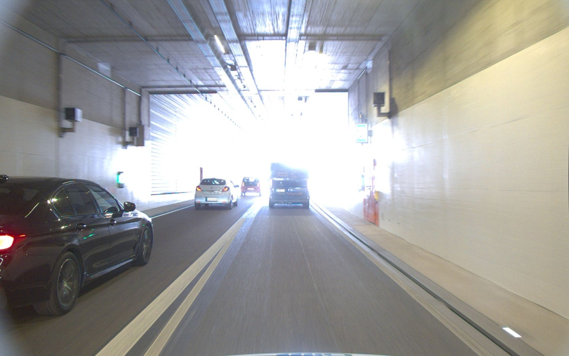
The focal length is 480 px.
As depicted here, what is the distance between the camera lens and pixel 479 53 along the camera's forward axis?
741cm

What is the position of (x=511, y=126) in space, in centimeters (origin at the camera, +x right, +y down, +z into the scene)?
(299, -62, 644)

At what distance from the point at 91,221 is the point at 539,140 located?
5.57 m

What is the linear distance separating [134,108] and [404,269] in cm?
1400

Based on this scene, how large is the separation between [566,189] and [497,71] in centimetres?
220

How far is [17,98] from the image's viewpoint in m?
10.8

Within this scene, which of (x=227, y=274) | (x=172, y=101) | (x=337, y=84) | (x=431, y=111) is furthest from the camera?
(x=172, y=101)

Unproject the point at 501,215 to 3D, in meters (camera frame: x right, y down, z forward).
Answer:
(3.01, 0.54, 6.77)

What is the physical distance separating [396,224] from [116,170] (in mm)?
9956

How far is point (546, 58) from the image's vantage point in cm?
559

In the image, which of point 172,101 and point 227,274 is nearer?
point 227,274

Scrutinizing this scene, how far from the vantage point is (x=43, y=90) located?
38.9 feet

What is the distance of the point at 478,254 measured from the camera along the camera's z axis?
24.7ft

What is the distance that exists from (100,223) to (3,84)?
581cm

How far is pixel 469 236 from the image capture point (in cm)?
790

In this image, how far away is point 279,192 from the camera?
22610mm

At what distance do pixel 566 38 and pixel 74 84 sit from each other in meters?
12.4

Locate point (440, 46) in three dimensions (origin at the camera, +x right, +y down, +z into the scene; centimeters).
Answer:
(290, -234, 914)

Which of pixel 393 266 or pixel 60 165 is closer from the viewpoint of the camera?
pixel 393 266

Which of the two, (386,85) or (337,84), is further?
(337,84)

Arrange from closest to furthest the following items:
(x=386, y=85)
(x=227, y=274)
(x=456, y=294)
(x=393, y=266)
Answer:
(x=456, y=294), (x=227, y=274), (x=393, y=266), (x=386, y=85)

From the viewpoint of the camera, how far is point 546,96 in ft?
18.4

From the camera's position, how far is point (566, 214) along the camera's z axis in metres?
5.25
